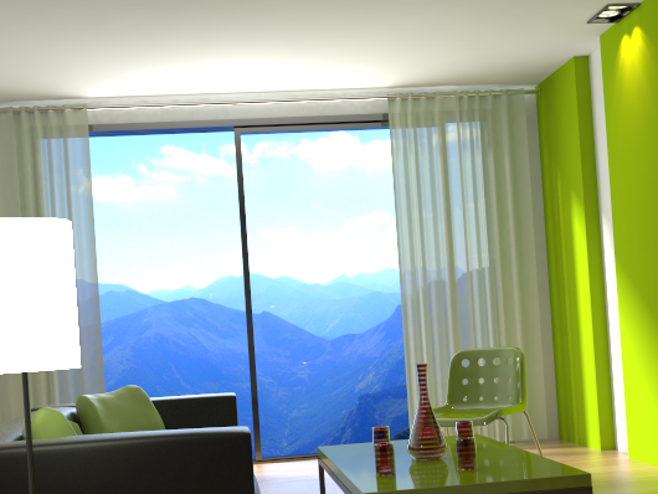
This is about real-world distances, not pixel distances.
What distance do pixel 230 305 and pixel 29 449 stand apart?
1115 centimetres

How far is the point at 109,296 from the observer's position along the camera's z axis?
13760 mm

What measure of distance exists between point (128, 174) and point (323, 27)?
26.2 feet

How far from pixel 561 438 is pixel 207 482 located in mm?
5264

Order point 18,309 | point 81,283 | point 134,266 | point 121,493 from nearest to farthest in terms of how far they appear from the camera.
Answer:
1. point 18,309
2. point 121,493
3. point 81,283
4. point 134,266

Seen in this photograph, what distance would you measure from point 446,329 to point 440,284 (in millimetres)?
327

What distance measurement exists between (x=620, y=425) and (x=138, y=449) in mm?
4632

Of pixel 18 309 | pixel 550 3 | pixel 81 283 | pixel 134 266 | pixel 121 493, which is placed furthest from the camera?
pixel 134 266

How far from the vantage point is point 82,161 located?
775cm

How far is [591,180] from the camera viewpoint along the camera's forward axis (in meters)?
7.33

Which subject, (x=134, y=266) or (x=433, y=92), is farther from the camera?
(x=134, y=266)

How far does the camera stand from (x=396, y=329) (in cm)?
1407

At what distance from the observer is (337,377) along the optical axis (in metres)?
14.1

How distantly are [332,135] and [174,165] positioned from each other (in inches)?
80.6

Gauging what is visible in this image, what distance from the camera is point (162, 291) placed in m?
13.9

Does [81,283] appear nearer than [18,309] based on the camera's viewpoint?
No

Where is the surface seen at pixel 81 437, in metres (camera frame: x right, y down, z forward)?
(-0.74, 0.57, 3.29)

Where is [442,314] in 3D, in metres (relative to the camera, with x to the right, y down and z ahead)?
(0.82, 0.49, 7.94)

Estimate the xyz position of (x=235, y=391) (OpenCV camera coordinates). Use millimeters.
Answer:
(-1193, 1844, 13985)

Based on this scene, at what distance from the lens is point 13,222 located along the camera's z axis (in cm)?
285

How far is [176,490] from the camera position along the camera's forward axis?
3.21 meters

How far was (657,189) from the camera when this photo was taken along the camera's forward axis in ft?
20.0

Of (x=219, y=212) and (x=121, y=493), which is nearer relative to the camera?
(x=121, y=493)
